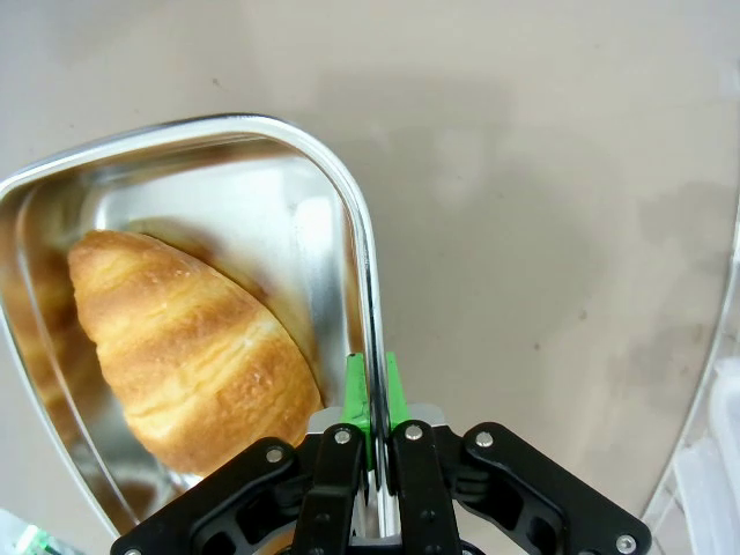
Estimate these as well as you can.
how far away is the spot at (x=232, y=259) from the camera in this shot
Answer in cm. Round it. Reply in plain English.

18cm, roughly.

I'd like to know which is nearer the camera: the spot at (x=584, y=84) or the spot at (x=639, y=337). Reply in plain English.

Going with the spot at (x=584, y=84).

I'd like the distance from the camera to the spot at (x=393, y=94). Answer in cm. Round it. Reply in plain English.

It's roughly 16cm from the lens.

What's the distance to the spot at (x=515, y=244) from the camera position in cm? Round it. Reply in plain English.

Roughly 17cm from the viewpoint.

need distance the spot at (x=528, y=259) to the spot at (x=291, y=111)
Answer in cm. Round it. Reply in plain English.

It's about 12cm.

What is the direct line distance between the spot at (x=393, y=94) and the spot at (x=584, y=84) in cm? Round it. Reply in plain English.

Around 8cm, point to point.

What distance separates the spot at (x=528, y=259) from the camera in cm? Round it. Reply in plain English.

17cm.

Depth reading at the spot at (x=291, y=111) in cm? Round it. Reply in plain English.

It's roughly 16cm from the lens.

